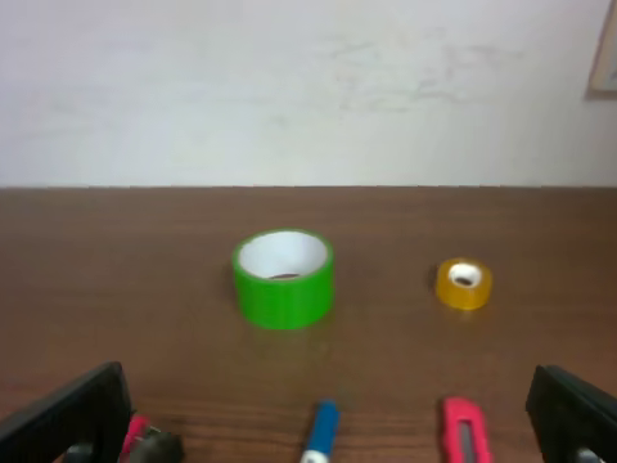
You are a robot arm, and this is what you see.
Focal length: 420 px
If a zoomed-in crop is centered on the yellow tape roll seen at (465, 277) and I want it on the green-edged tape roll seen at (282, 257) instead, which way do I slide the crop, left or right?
left
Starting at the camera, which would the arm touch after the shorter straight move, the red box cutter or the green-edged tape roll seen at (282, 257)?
the red box cutter
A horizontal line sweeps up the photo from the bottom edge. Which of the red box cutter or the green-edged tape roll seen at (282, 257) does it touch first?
the red box cutter
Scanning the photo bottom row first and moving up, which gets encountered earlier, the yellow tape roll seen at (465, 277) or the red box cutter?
the red box cutter
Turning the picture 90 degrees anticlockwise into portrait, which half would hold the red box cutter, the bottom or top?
top
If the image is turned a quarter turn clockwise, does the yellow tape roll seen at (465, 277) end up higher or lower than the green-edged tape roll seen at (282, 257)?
lower
